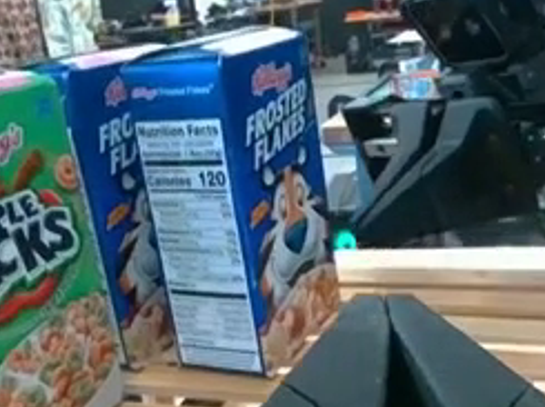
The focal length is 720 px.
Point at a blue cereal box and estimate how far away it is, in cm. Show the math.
Position in the image: (85, 74)
Endpoints: (100, 53), (139, 366)
Span in pixels = √((139 − 100)² + (366 − 53)²) = 315 px
True span ≈ 12.2 cm
Depth = focal length × true span ÷ span in pixels = 720 × 12.2 ÷ 315 = 27.9 cm
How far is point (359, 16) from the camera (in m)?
4.59
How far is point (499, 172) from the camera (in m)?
0.32
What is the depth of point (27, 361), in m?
0.22
